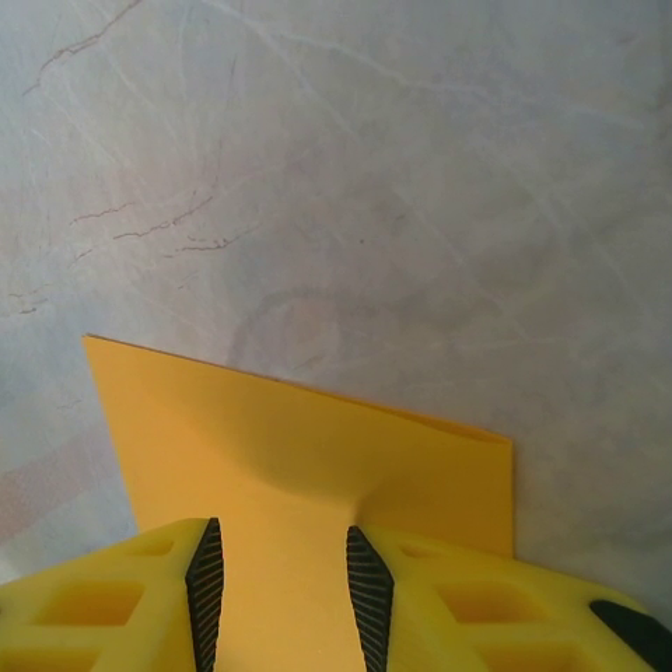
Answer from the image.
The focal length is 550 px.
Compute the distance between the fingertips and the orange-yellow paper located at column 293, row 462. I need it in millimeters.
14 millimetres.

